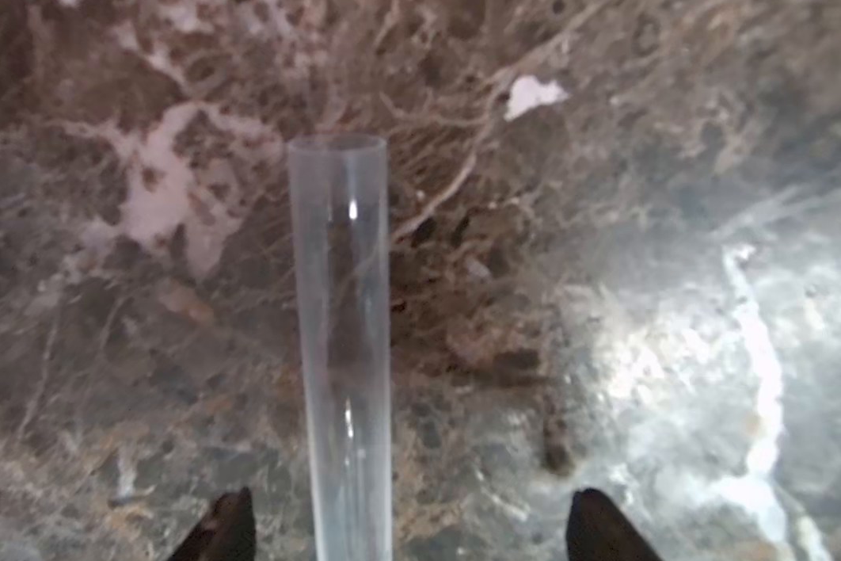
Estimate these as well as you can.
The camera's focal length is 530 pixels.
- offset from gripper axis to the test tube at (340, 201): 11 mm left, 49 mm up
- approach-axis distance from fingertips to the test tube: 20 mm
